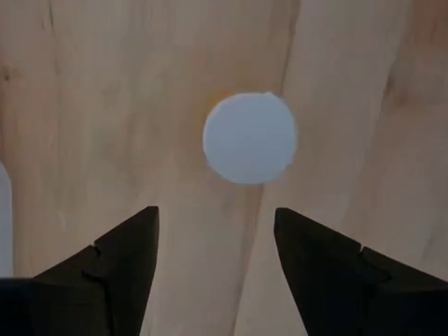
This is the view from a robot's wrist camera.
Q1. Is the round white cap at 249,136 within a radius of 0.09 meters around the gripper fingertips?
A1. Yes.

